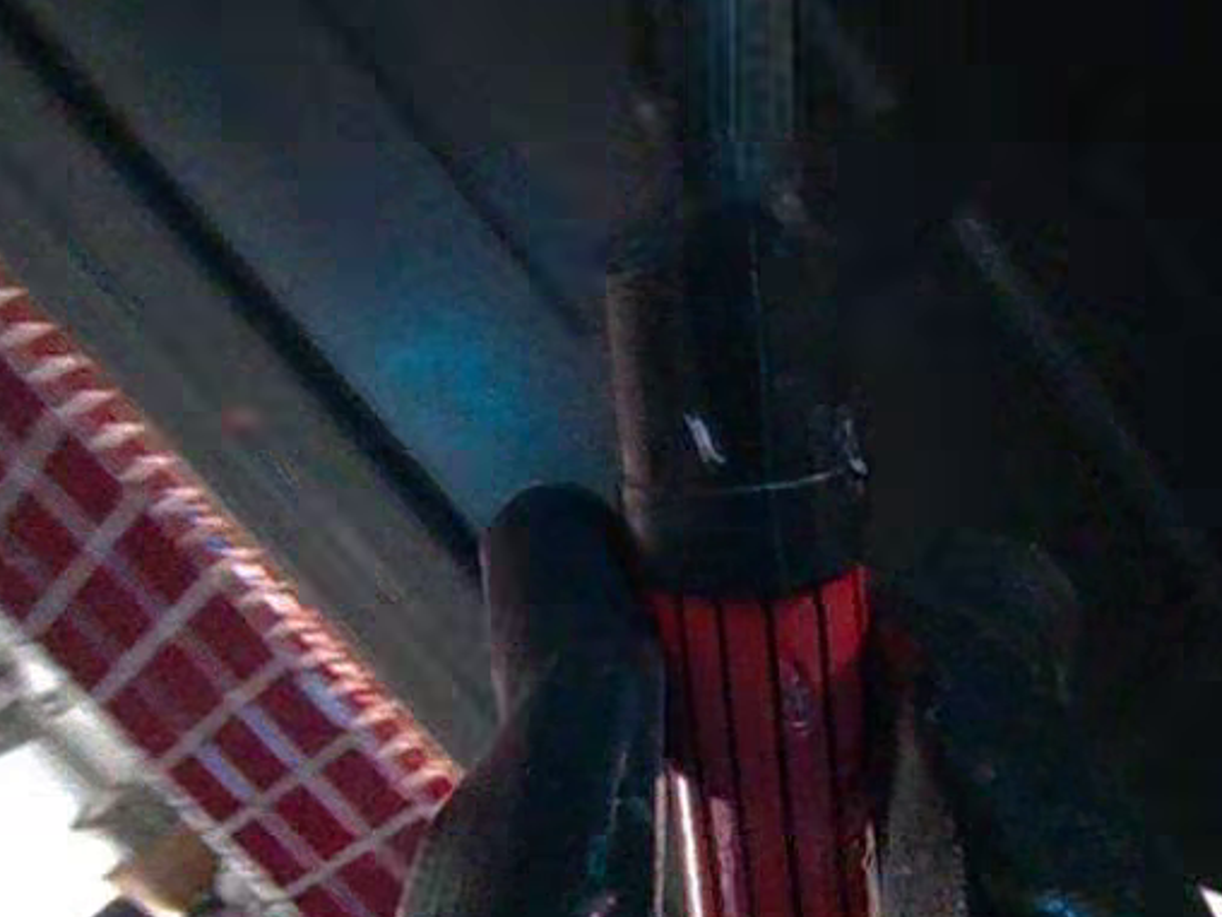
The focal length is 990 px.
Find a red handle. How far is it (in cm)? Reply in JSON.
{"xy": [766, 723], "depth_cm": 8.5}
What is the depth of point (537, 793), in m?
0.066
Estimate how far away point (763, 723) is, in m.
0.085
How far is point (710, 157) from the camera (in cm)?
7.1
